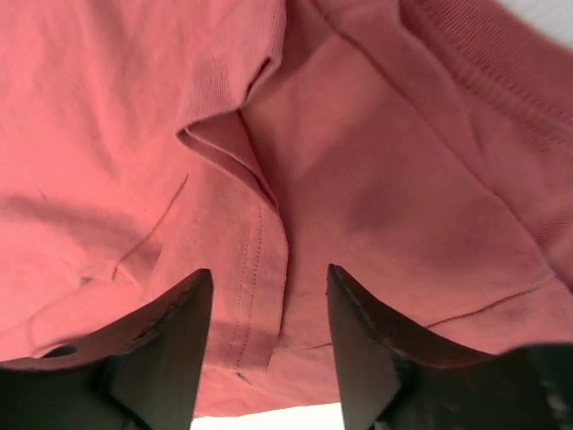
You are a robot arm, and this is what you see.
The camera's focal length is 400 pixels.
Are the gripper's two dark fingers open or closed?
The gripper is open, with a gap between its fingertips.
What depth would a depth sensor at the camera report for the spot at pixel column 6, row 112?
It's roughly 8.1 in from the lens.
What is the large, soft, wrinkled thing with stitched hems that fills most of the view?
It is a piece of clothing that looks like a T-shirt.
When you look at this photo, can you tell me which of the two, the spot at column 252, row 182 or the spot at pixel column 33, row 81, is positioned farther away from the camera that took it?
The spot at pixel column 33, row 81 is more distant.
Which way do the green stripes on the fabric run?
There are no green stripes; the fabric is plain reddish-pink.
